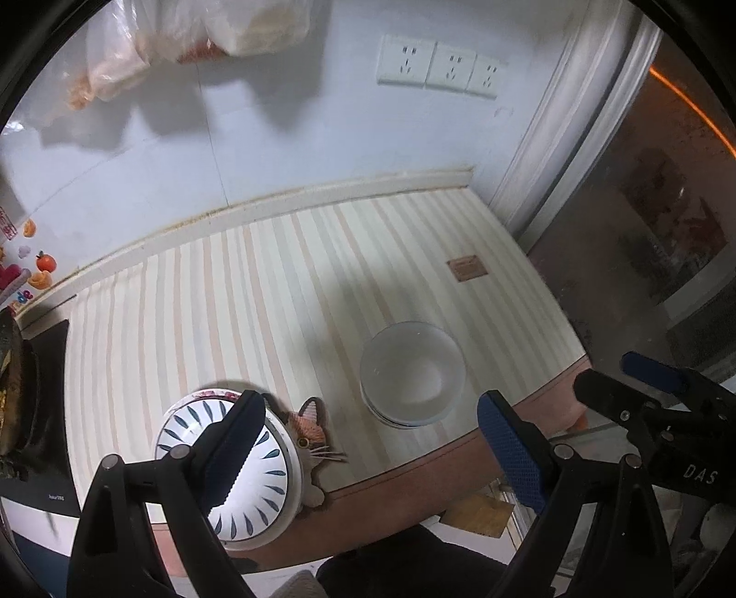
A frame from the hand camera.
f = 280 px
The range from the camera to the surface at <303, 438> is 13 inches.
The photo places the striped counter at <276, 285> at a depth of 17 inches.
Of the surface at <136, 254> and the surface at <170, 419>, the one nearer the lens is the surface at <170, 419>.
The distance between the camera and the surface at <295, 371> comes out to 14 inches.
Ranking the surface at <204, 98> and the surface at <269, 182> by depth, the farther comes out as the surface at <269, 182>.
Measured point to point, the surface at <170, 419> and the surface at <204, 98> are 17 inches apart.
